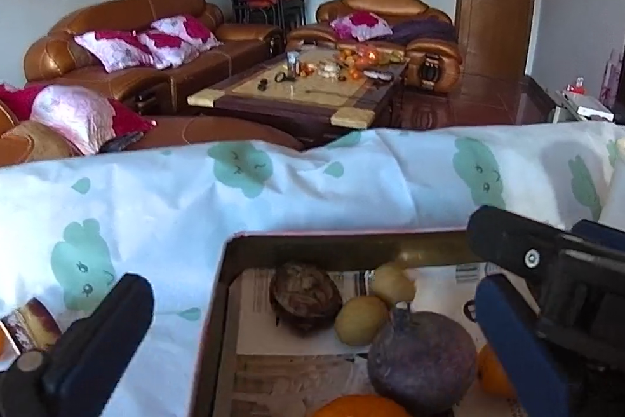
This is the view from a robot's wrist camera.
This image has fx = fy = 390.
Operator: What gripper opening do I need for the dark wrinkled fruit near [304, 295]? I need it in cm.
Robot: 3.9
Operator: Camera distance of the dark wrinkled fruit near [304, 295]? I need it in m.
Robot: 0.196
